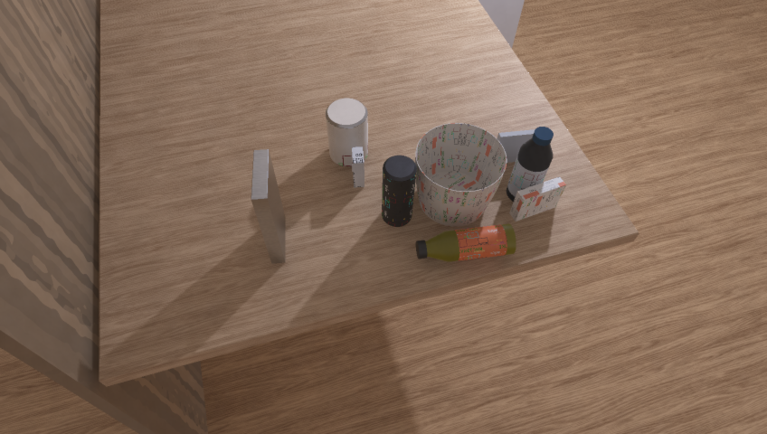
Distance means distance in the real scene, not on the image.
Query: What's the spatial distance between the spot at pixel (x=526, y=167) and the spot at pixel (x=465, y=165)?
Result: 0.129 metres
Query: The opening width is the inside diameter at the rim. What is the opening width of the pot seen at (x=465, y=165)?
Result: 0.146 metres
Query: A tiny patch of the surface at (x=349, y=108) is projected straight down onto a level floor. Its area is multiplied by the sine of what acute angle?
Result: 90°
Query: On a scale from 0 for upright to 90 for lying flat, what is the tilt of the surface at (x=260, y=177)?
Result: 90°
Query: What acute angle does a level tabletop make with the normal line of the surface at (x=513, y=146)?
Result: 0°
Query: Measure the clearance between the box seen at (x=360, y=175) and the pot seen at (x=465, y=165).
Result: 0.089 metres
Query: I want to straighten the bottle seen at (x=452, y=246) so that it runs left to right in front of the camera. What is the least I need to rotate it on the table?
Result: 8°
